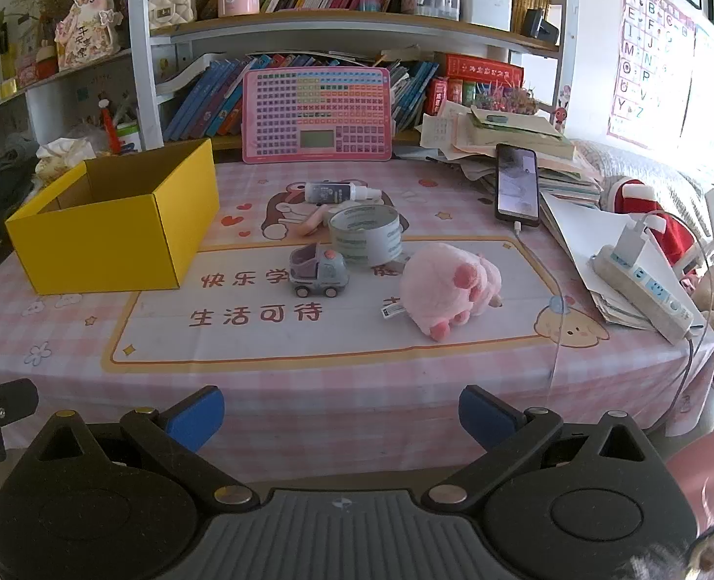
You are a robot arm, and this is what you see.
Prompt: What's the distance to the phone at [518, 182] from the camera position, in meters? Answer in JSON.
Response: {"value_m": 0.549}

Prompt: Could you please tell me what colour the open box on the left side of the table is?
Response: The open box is yellow.

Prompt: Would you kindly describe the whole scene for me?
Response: A table with a patterned cloth holds an open box, a small toy vehicle, a roll of tape and a soft toy, with papers, a phone and a power strip on the right. Behind it are shelves filled with books and other items. The dark gripper with blue pads is visible along the bottom of the view.

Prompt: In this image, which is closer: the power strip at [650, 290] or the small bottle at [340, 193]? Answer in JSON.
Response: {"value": "power strip"}

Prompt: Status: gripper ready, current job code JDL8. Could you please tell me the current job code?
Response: JDL8

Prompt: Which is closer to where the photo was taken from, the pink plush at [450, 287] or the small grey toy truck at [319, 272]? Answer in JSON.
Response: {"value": "pink plush"}

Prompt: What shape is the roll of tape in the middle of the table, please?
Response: Round, like a ring

